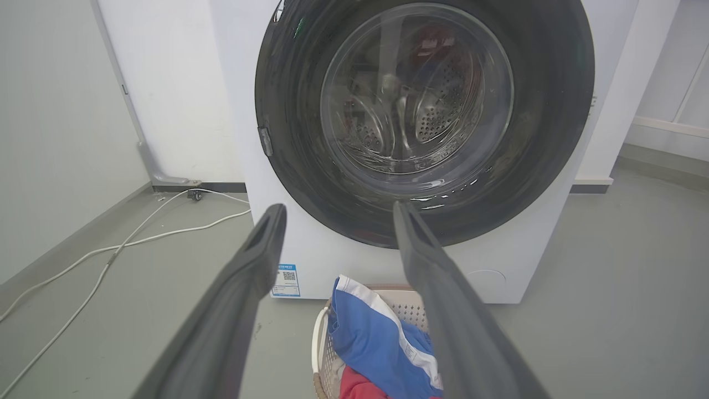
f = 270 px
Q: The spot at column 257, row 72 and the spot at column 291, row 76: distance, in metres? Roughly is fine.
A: 0.05 m
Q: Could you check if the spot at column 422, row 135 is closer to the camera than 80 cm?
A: yes
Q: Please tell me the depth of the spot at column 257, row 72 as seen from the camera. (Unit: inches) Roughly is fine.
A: 16 in
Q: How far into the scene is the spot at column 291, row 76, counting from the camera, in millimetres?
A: 395 mm
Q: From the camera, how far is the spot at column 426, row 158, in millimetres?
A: 515 mm
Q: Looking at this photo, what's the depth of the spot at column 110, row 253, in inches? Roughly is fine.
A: 34 in
